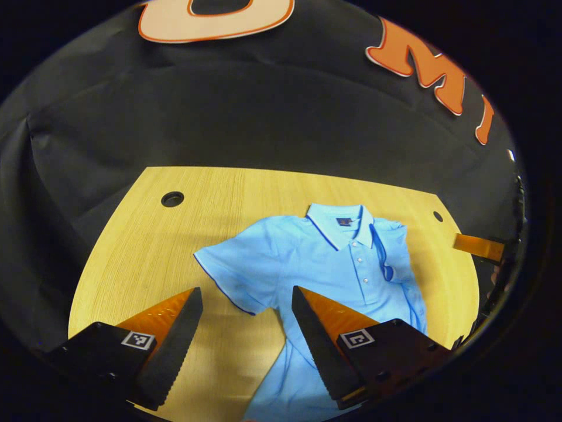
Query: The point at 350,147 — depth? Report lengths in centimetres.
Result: 44.0
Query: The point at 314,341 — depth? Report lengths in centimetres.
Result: 8.9
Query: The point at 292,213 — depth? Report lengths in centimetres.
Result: 40.0
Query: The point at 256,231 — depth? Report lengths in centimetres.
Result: 34.0
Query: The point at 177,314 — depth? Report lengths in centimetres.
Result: 8.8
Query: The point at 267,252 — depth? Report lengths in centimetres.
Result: 31.2
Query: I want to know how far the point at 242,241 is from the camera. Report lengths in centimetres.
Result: 31.8
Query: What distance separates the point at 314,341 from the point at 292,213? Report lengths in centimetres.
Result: 32.2
